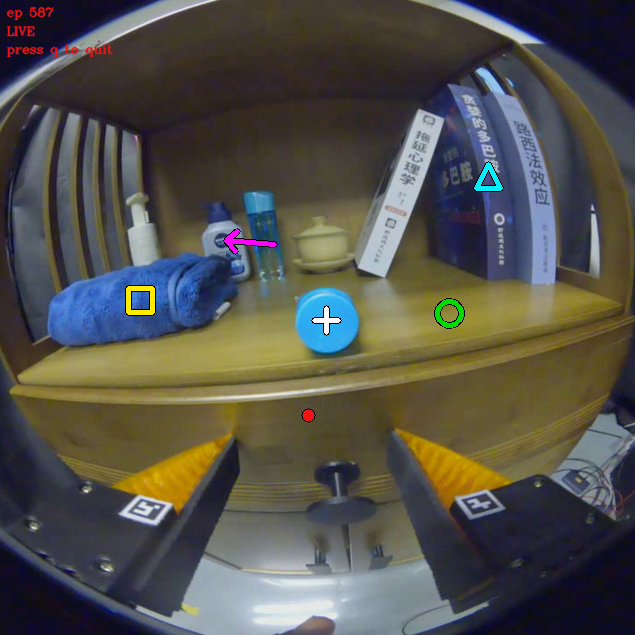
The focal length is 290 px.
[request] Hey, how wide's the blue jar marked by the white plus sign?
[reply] 30mm
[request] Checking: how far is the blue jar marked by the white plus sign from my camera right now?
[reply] 132mm
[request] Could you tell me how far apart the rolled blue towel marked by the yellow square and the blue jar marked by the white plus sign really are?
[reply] 145mm
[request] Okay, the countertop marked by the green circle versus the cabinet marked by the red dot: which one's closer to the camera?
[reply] the cabinet
